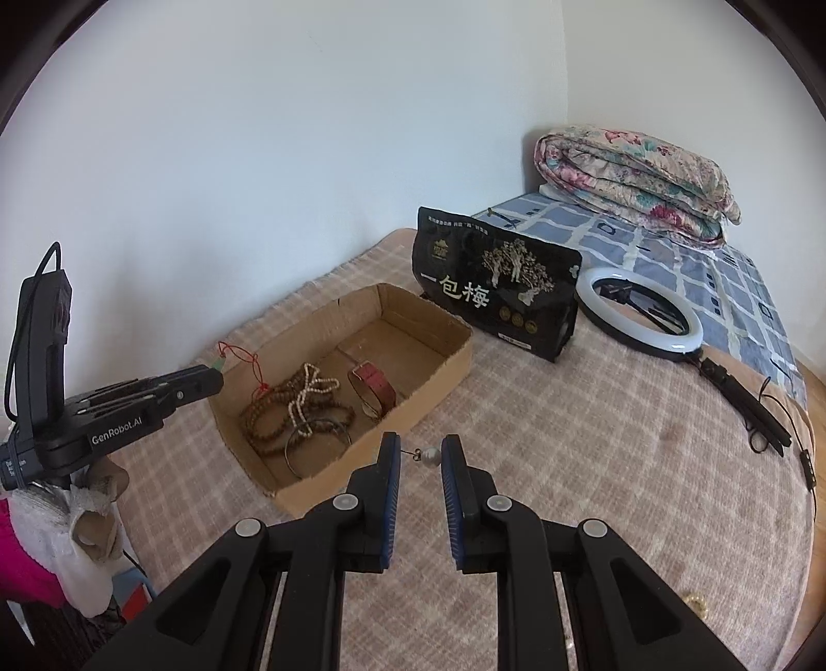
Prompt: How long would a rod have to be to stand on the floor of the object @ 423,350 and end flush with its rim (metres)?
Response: 0.058

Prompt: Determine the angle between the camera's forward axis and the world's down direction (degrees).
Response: 50

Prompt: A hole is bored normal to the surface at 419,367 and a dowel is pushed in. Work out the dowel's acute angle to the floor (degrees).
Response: 89

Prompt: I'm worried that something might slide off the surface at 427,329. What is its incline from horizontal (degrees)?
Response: 81

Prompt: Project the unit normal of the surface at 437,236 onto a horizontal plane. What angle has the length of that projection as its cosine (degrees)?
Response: 14

